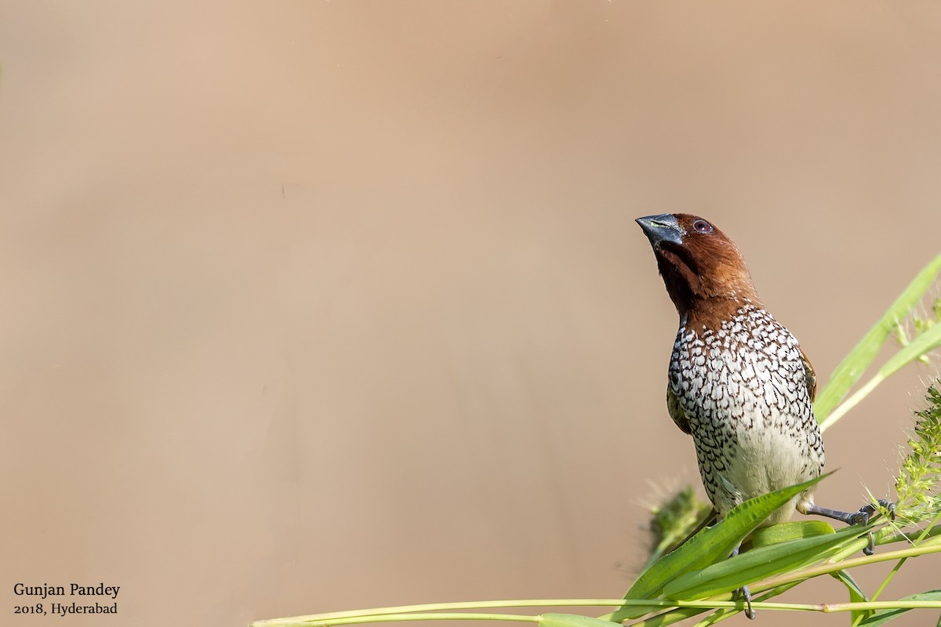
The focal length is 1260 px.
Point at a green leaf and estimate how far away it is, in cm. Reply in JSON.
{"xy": [757, 564], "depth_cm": 32.2}
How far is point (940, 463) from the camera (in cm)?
32.4
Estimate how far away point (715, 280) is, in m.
0.450
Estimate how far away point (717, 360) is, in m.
0.431
